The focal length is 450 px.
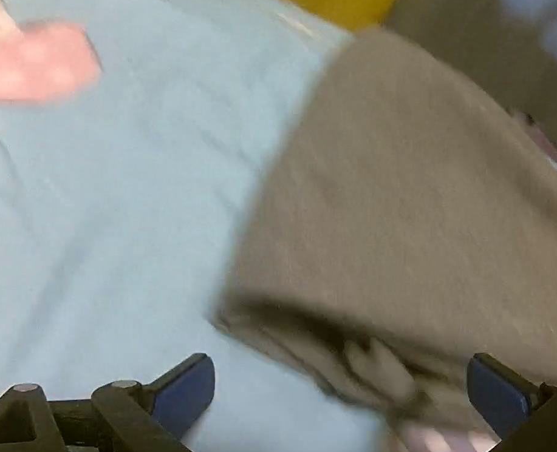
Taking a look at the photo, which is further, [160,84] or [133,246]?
[160,84]

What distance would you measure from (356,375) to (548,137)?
1375 mm

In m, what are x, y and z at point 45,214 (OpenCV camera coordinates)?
(-0.105, -0.006, 0.185)

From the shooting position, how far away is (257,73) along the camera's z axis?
13.51 inches

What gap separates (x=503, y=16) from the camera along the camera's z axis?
1.016m

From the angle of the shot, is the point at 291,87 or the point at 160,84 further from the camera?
the point at 291,87

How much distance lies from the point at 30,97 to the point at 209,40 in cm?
16.9

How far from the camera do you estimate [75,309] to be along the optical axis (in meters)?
0.165

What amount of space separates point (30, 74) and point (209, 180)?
0.137 metres

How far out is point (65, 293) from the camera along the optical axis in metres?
0.167

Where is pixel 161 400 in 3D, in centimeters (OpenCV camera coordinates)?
(-3.0, 4.2, 10.3)

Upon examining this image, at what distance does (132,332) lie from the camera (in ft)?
0.557

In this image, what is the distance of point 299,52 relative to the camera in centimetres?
40.4

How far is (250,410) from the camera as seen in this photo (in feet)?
0.547

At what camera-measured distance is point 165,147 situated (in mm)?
247

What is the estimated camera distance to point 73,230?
18.7cm

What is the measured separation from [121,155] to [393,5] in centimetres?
102.5

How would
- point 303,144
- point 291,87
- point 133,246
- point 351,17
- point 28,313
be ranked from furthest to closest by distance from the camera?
1. point 351,17
2. point 291,87
3. point 303,144
4. point 133,246
5. point 28,313

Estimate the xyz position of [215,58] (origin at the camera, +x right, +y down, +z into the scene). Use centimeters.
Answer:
(-5.1, -12.8, 33.3)

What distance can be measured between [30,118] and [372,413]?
226 mm

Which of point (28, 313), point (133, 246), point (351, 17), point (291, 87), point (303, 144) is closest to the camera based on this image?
point (28, 313)

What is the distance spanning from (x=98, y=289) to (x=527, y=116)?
136.7cm

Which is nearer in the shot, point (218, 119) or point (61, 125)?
point (61, 125)
